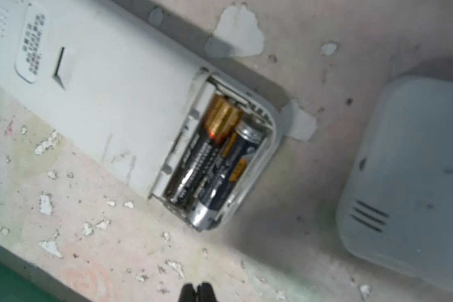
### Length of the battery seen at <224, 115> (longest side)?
About 4.2 cm.

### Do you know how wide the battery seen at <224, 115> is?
About 1.0 cm.

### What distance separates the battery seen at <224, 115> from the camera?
About 9.3 cm.

